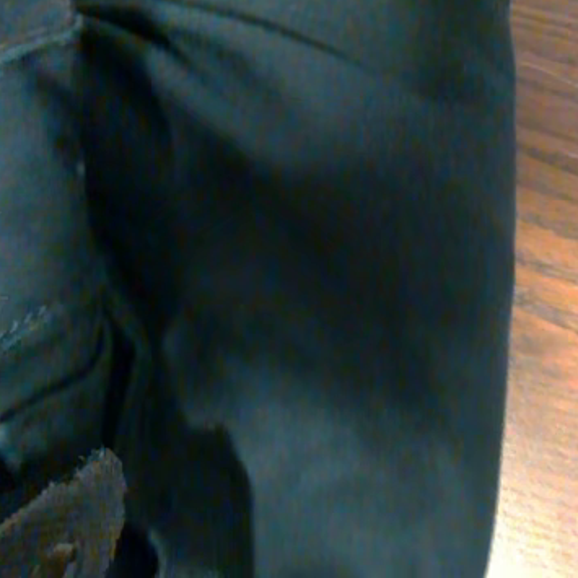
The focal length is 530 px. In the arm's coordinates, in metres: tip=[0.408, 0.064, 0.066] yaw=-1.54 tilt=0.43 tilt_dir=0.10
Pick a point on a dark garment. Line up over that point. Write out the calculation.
Dark garment: at (176, 196)
Where the gripper would land: (366, 386)
Error right in the image ≈ -0.062 m
Error up in the image ≈ 0.060 m
Image right, in the arm's axes = (cos(yaw), sin(yaw)) = (cos(-1.54), sin(-1.54)) = (0.031, -1.000)
Image up, in the arm's axes = (-sin(yaw), cos(yaw)) = (1.000, 0.031)
Move = error right × image right + error up × image up = -0.062 × (0.031, -1.000) + 0.060 × (1.000, 0.031) = (0.058, 0.064) m
New position = tip + move = (0.408, 0.064) + (0.058, 0.064) = (0.466, 0.128) m
Distance to move = √(0.058² + 0.064²) = 0.086 m
Lined up to begin with (within 0.02 m)? 0.086 ≥ 0.02, so no
